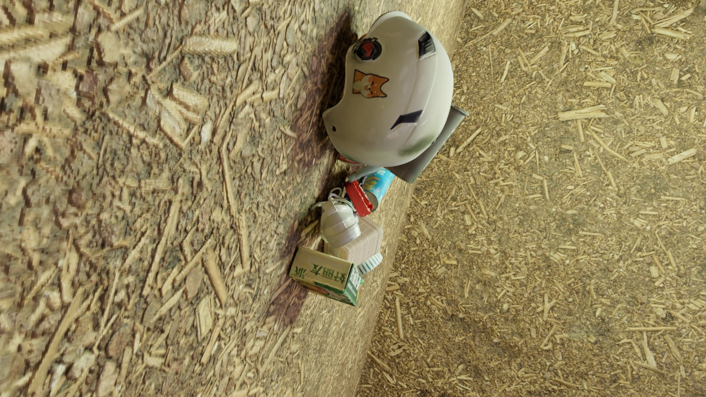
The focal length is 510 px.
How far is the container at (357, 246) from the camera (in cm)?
116.3
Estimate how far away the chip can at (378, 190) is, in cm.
139.8
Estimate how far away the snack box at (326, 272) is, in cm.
103.7
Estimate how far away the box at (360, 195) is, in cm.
109.7
